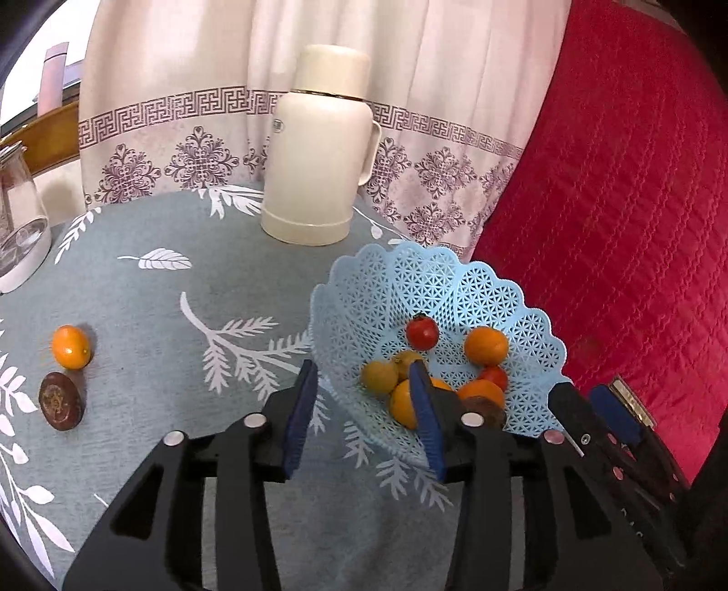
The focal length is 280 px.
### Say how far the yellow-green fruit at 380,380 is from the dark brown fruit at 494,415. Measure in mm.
80mm

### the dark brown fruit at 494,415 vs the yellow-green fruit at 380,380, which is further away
the yellow-green fruit

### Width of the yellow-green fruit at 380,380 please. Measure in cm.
2.6cm

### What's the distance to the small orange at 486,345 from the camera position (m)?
0.216m

